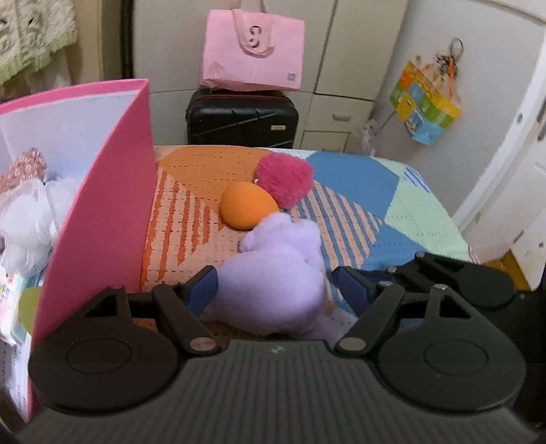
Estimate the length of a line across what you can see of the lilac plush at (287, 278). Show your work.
Physical size ≈ 6.6 cm
Edges: (224, 261), (325, 289)
Apparent size = √((325 − 224)² + (289 − 261)²) = 105 px
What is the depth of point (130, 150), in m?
0.148
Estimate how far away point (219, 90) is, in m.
0.759
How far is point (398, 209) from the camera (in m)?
0.288
